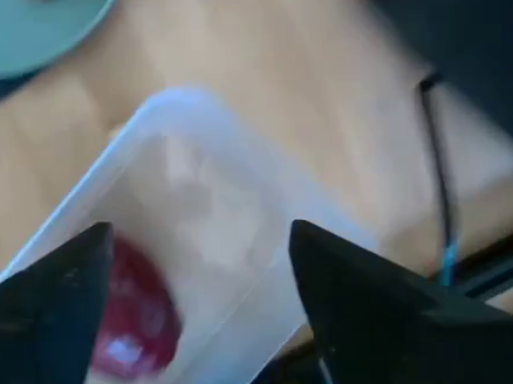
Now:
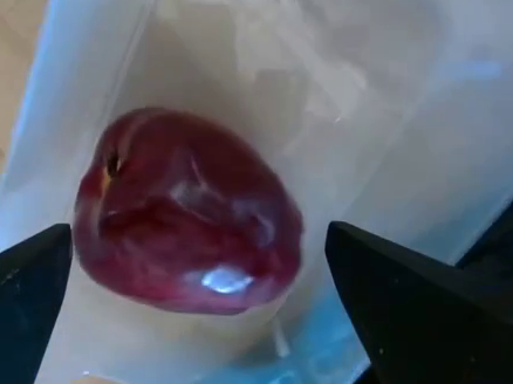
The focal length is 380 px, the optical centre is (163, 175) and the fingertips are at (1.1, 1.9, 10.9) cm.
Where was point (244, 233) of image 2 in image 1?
[143, 320]
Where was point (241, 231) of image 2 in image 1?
[142, 318]
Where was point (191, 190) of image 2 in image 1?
[119, 283]
